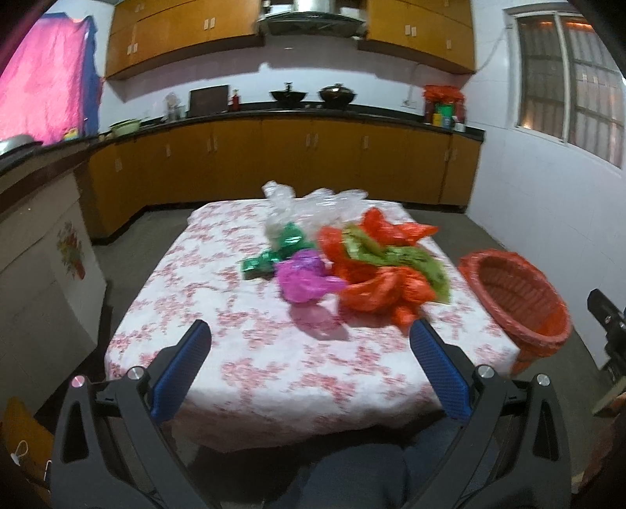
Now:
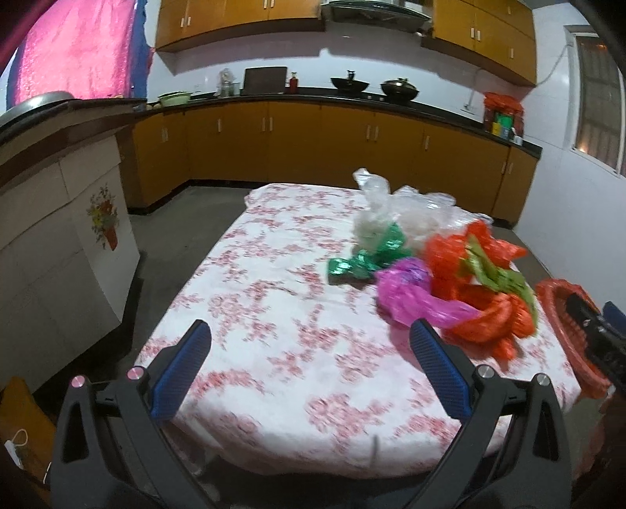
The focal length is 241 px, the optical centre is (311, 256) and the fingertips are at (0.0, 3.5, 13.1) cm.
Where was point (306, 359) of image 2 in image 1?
[222, 335]
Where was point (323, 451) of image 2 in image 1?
[234, 402]
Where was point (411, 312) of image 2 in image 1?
[294, 290]
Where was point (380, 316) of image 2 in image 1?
[283, 299]
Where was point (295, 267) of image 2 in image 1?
[219, 269]
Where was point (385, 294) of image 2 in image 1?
[280, 280]
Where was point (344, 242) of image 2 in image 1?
[260, 245]
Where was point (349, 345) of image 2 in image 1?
[255, 322]
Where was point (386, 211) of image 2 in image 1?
[290, 213]
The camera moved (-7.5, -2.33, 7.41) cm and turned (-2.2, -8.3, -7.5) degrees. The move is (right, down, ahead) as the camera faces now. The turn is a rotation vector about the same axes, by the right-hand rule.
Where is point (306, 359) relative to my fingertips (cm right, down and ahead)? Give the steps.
Same point in image 1: (222, 335)
Lens distortion: too large to triangulate
Estimated depth ≈ 21.0 cm
Right of the camera ≈ -0.5 cm
Down from the camera ≈ 9.6 cm
Offset = (right, down, depth) - fingertips = (-0.5, 9.6, 21.0) - (0.0, 3.5, 13.1) = (-0.5, 6.1, 7.9) cm
Would the fingertips close on that exact spot? no
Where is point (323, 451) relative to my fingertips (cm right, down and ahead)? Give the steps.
Same point in image 1: (234, 402)
Lens distortion: too large to triangulate
Estimated depth ≈ 14.3 cm
Right of the camera ≈ 0.9 cm
Down from the camera ≈ 15.3 cm
Offset = (right, down, depth) - fingertips = (0.9, 15.3, 14.3) - (0.0, 3.5, 13.1) = (0.9, 11.8, 1.2) cm
Would the fingertips close on that exact spot? no
